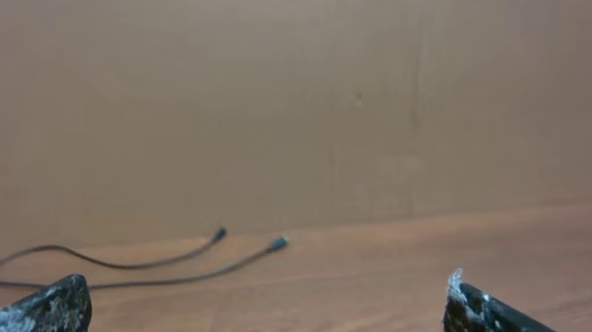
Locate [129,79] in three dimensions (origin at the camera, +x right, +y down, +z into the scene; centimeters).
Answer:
(-25.8, -13.5, 55.1)

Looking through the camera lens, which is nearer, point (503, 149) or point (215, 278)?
point (215, 278)

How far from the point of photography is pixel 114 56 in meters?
0.540

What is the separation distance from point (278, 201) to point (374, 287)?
235 mm

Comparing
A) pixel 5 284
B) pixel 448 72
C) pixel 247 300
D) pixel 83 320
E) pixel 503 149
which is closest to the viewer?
pixel 83 320

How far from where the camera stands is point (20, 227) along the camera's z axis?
58.3cm

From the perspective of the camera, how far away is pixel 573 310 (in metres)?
0.423

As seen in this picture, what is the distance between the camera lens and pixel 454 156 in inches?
26.59

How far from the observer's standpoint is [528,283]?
1.552 ft

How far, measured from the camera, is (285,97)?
597 mm

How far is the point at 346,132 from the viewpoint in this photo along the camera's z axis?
2.069 ft

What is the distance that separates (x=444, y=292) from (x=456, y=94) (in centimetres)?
34.7

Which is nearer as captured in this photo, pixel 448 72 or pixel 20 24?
pixel 20 24

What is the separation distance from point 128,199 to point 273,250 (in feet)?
0.854

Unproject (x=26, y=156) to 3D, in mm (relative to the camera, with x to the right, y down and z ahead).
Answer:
(-432, -15, 555)

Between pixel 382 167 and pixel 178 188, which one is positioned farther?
pixel 382 167

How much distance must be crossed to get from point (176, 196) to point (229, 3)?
32.2 cm

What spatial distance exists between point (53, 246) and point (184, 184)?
255 mm

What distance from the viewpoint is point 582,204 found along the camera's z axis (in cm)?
69.4

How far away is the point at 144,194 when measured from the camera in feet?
1.972

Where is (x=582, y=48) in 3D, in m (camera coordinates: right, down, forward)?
(0.494, -0.203, 0.659)

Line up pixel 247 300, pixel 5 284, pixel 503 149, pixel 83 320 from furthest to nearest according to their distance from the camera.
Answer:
1. pixel 503 149
2. pixel 5 284
3. pixel 247 300
4. pixel 83 320

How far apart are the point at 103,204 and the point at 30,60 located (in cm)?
24.9
